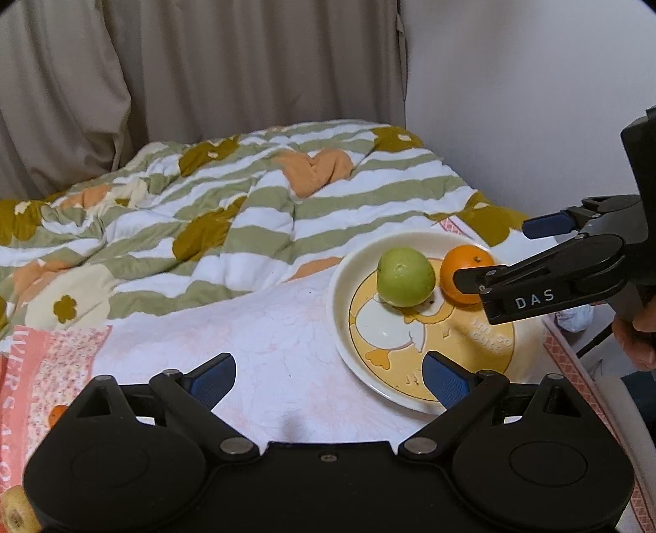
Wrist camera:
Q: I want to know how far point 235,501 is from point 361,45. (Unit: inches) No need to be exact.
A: 56
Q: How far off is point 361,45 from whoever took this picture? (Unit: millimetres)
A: 1075
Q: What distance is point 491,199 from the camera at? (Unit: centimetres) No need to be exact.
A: 90
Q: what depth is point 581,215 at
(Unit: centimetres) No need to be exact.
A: 18
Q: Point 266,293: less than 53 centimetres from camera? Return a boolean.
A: true
